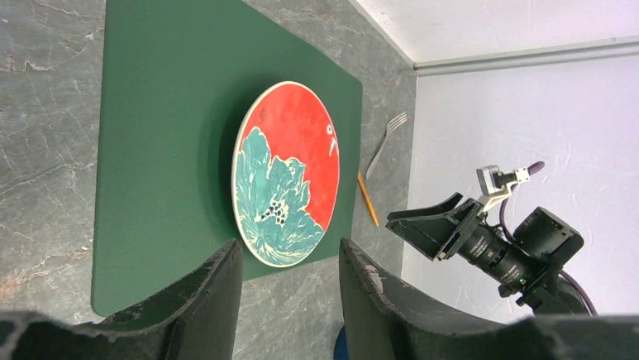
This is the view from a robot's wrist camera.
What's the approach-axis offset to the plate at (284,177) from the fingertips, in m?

0.218 meters or so.

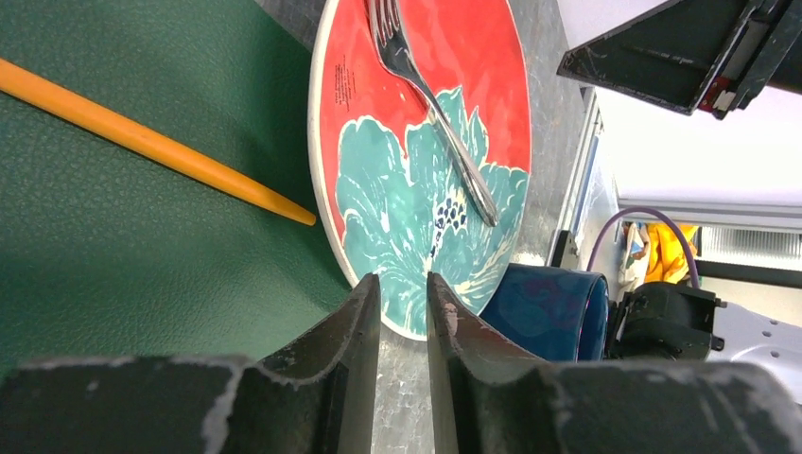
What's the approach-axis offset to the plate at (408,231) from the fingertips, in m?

0.058 meters or so.

